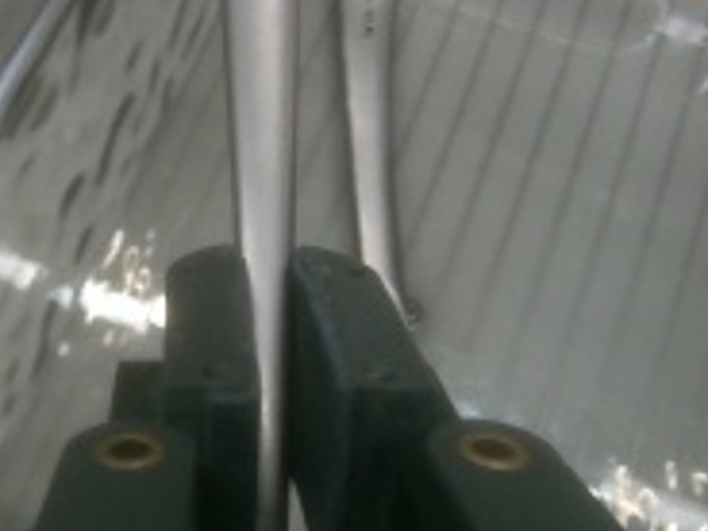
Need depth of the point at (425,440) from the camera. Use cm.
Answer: 7.2 centimetres.
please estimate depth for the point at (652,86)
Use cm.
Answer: 22.9 centimetres.
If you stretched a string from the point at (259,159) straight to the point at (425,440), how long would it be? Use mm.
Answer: 35 millimetres.
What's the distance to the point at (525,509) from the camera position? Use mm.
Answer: 65 millimetres.
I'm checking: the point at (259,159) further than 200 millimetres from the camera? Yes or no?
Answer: No.
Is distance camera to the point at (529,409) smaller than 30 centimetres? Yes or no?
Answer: Yes.
